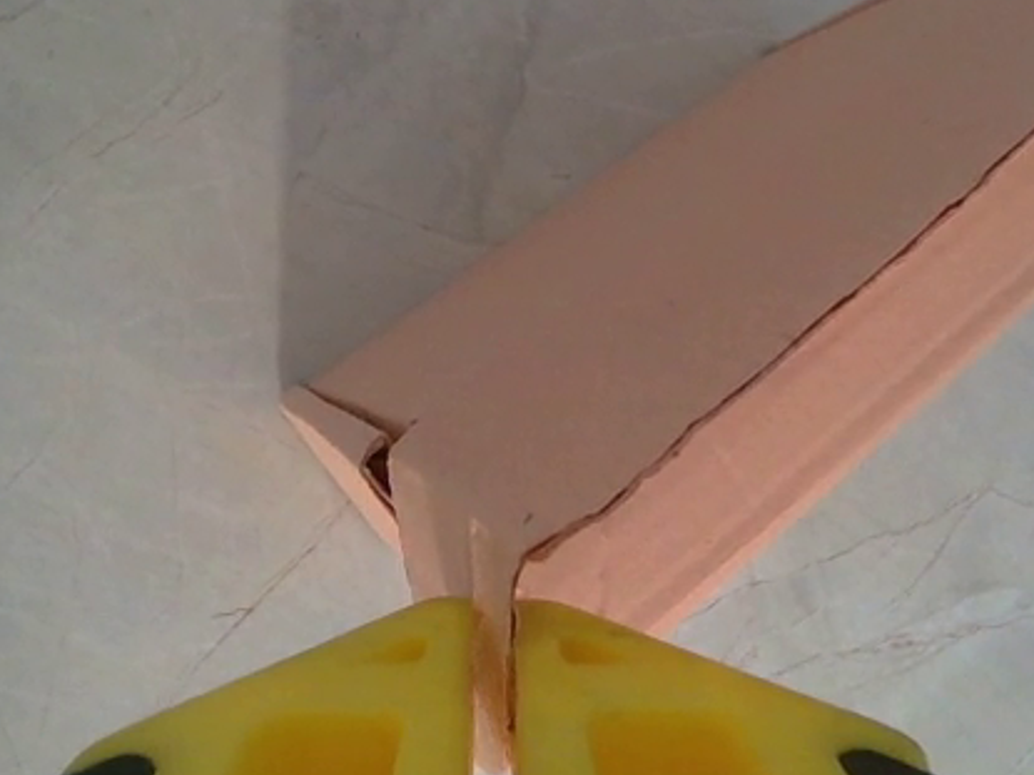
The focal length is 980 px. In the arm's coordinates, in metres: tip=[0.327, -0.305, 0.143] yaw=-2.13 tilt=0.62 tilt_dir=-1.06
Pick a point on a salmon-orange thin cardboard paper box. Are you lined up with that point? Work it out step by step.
Salmon-orange thin cardboard paper box: at (1027, 48)
Spot straight below the gripper: (302, 494)
Error right in the image ≈ 0.077 m
Error up in the image ≈ 0.068 m
Image right, in the arm's axes = (cos(yaw), sin(yaw)) = (cos(-2.13), sin(-2.13)) = (-0.531, -0.848)
Image up, in the arm's axes = (-sin(yaw), cos(yaw)) = (0.848, -0.531)
Move = error right · image right + error up · image up = 0.077 · (-0.531, -0.848) + 0.068 · (0.848, -0.531) = (0.017, -0.101) m
Target = tip + move = (0.327, -0.305) + (0.017, -0.101) = (0.344, -0.406) m
Length of the move = √(0.017² + (-0.101)²) = 0.102 m
Lined up (within 0.02 m)? 0.102 ≥ 0.02, so no
